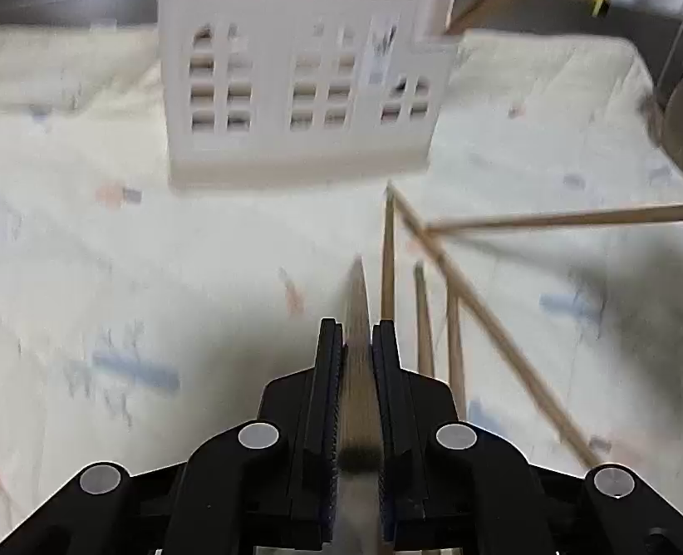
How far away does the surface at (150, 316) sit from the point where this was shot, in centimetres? Close to 26.1 centimetres.
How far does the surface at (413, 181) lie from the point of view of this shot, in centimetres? The camera is 36.6 centimetres from the surface at (413, 181).
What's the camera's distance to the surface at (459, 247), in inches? Close to 12.8 inches.
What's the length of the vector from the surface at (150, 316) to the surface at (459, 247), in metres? approx 0.194 metres
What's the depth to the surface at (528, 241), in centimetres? Roughly 33.7 centimetres from the viewpoint.
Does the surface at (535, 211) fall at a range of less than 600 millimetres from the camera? Yes.
